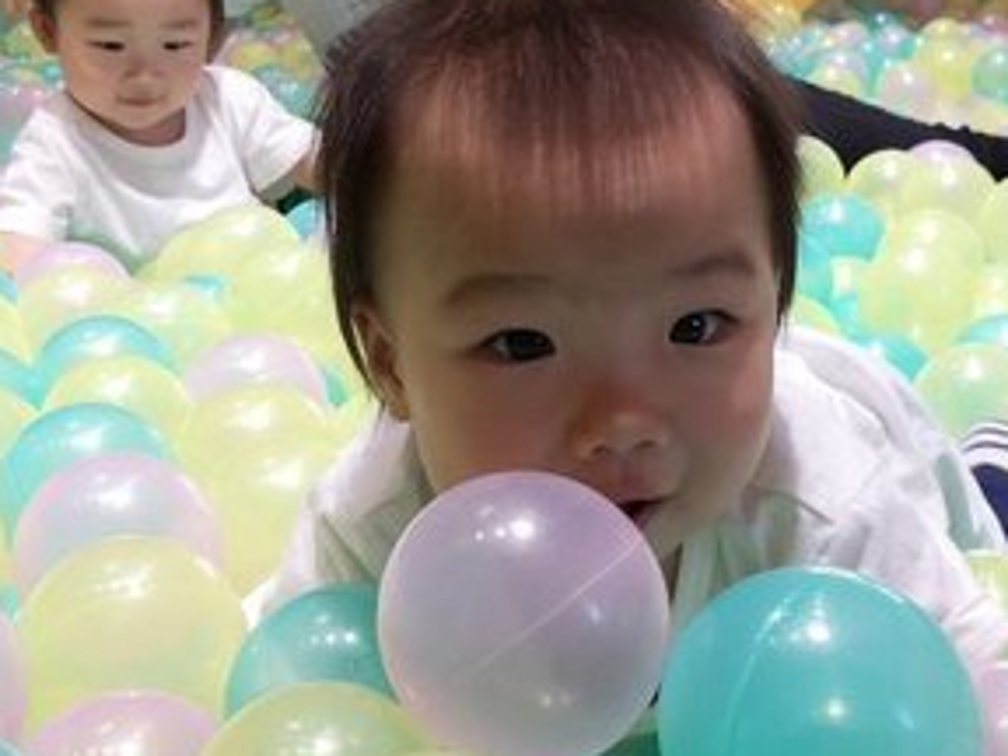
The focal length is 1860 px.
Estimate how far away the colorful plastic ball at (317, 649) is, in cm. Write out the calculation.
Endpoints: (226, 694), (385, 675)
Real size ≈ 6.7 cm
Size in the image = √((385 − 226)² + (694 − 675)²) = 160 px
Depth = focal length × real size ÷ size in the image = 1860 × 6.7 ÷ 160 = 77.9 cm
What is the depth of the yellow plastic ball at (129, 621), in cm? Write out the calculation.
Endpoints: (15, 631), (246, 631)
Real size ≈ 10.3 cm
Size in the image = 246 − 15 = 231 px
Depth = focal length × real size ÷ size in the image = 1860 × 10.3 ÷ 231 = 82.9 cm
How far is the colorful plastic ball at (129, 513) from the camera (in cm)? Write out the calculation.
Endpoints: (11, 542), (213, 513)
Real size ≈ 10.7 cm
Size in the image = √((213 − 11)² + (542 − 513)²) = 204 px
Depth = focal length × real size ÷ size in the image = 1860 × 10.7 ÷ 204 = 97.6 cm
